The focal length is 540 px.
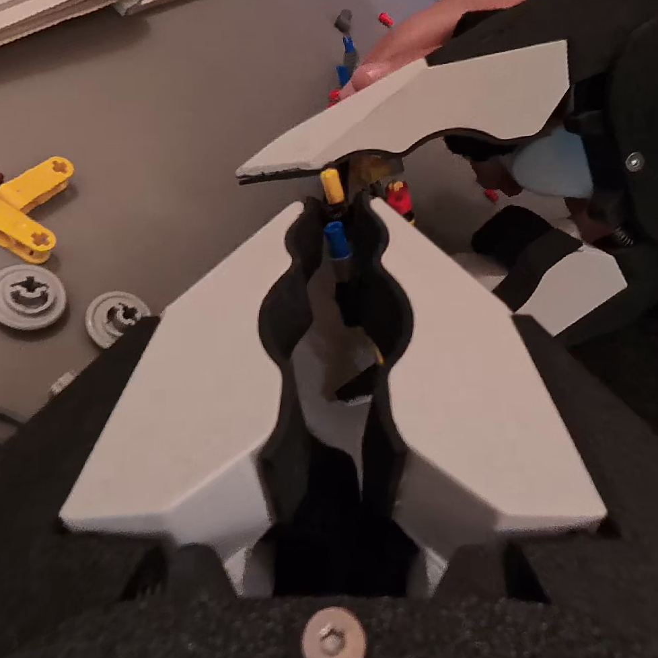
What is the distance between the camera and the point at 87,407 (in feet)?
0.27

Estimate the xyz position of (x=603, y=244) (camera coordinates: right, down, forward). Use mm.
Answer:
(93, -30, 179)

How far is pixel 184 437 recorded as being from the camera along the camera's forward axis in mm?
77

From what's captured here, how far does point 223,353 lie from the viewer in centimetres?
8.9

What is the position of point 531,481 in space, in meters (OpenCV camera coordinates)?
(0.026, 0.019, 0.071)

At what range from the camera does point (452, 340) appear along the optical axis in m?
0.09

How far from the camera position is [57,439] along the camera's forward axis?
0.08m

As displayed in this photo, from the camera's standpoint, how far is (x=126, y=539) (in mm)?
67

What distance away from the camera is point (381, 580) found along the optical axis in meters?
0.18

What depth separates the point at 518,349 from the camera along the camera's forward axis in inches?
3.52

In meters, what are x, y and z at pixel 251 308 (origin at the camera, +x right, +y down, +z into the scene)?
(-0.014, -0.004, 0.098)

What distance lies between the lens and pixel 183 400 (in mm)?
82
